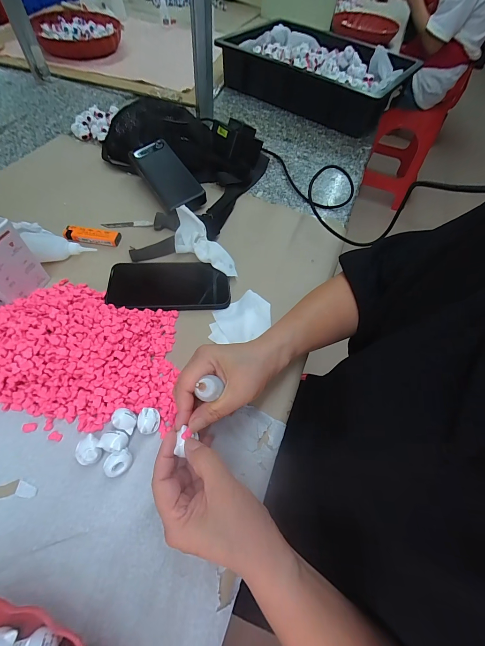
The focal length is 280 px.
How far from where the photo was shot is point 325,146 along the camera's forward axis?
652 mm

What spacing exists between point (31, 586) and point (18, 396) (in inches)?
6.49

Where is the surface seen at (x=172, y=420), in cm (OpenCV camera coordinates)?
(-7.5, 10.4, 30.2)

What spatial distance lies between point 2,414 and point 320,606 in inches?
13.50

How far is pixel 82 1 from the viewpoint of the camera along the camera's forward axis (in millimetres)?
961

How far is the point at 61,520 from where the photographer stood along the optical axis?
0.254 m

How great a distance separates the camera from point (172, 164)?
1.628ft

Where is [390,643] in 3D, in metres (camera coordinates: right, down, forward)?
(0.109, 0.236, 0.209)

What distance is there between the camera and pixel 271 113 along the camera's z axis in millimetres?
725

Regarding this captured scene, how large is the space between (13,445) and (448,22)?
188.7 centimetres

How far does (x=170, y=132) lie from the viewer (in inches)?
20.27

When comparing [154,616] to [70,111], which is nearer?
[154,616]

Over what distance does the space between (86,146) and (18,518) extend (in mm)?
636

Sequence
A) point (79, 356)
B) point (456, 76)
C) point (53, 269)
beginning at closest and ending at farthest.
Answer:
point (79, 356)
point (53, 269)
point (456, 76)

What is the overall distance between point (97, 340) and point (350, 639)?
0.333 m

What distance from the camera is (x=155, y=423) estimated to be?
0.962ft

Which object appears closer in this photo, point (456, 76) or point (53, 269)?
point (53, 269)

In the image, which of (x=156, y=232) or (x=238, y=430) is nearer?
(x=238, y=430)

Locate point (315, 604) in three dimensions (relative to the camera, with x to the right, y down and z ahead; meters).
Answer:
(0.054, 0.207, 0.208)

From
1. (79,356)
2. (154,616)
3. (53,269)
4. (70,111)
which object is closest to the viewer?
(154,616)

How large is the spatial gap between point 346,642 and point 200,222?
0.459 metres

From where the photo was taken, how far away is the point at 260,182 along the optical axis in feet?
1.796

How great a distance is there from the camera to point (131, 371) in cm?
31.7
